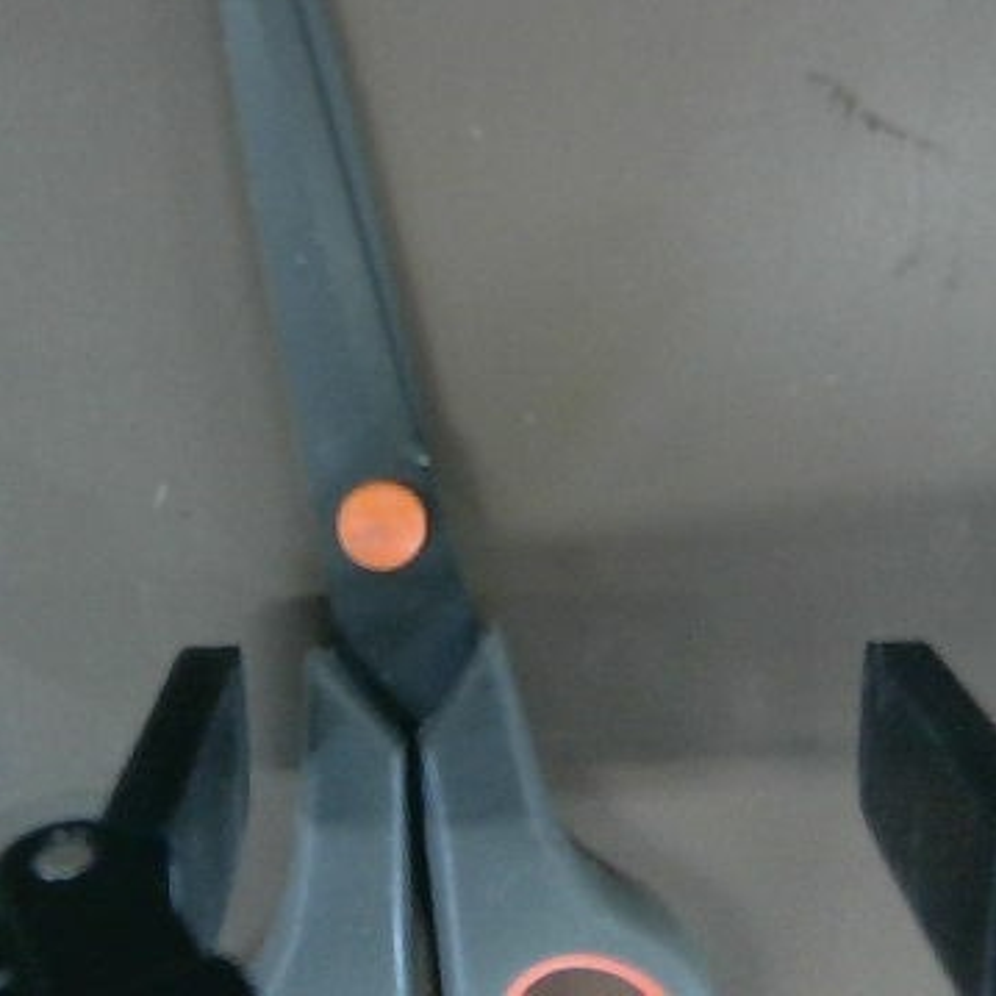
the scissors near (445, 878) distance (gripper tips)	2.3 centimeters
